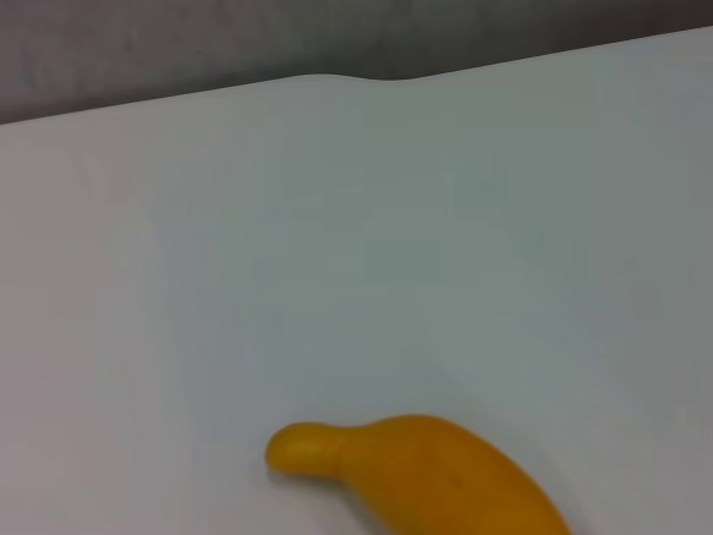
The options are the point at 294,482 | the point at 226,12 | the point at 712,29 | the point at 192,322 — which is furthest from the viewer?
the point at 712,29

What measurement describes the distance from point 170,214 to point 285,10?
0.435 feet

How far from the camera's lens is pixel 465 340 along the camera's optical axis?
29.3 centimetres

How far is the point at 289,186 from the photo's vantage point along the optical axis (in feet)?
1.172

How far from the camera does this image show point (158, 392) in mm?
279

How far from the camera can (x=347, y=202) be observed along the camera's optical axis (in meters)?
0.349

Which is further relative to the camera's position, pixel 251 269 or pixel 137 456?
pixel 251 269

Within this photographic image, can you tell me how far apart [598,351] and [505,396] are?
0.043m

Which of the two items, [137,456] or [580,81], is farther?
[580,81]

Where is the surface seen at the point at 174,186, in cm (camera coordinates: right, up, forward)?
(-8.8, 3.9, 35.9)

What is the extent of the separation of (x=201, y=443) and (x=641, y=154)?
25.2 centimetres

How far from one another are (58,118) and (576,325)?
0.931 feet

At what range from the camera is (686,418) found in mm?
268

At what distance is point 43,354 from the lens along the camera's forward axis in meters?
0.292

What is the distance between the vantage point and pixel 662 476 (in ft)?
0.828

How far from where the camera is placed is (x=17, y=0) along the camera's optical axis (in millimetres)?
351

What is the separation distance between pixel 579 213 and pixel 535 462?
5.17 inches

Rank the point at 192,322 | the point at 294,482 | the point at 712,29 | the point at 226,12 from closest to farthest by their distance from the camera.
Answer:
the point at 294,482, the point at 192,322, the point at 226,12, the point at 712,29

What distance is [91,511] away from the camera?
24.8cm

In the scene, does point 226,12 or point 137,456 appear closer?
point 137,456

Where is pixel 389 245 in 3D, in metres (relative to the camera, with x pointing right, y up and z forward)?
(0.015, 0.010, 0.330)

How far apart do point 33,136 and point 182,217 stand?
0.106 m

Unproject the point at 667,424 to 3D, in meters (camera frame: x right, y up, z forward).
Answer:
(0.110, -0.055, 0.266)
